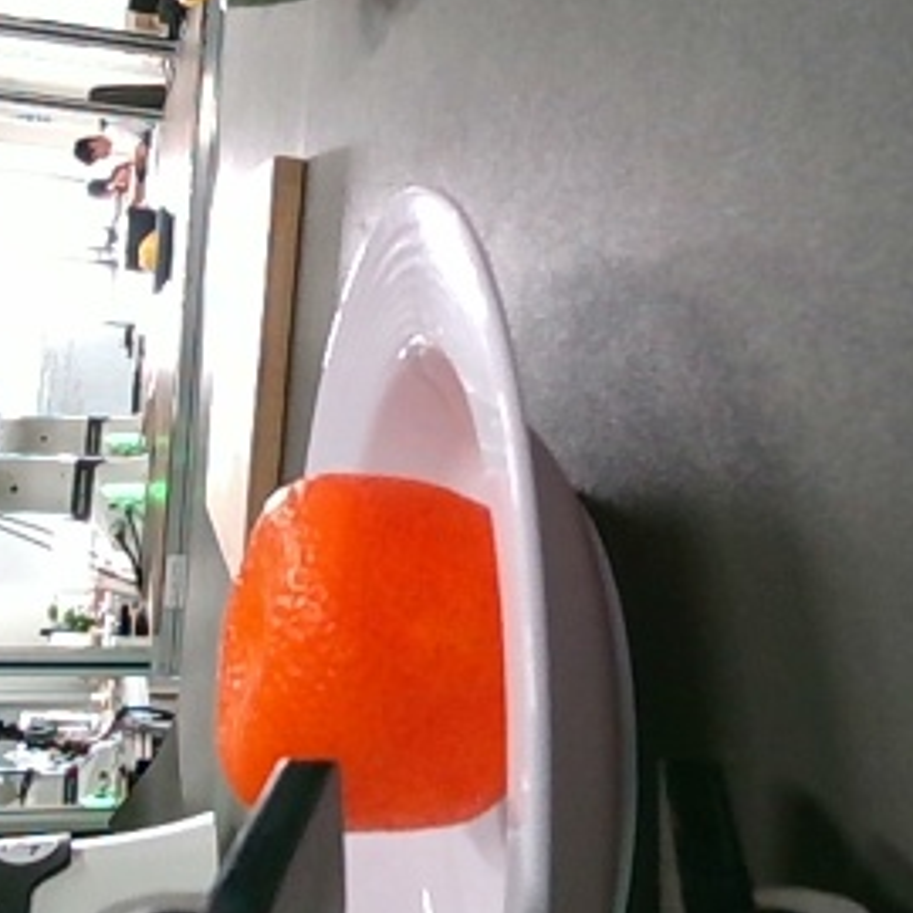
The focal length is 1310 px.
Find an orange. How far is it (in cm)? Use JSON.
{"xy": [360, 630], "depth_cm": 20.9}
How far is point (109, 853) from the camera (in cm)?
77.2
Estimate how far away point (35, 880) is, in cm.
74.3
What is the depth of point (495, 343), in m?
0.180
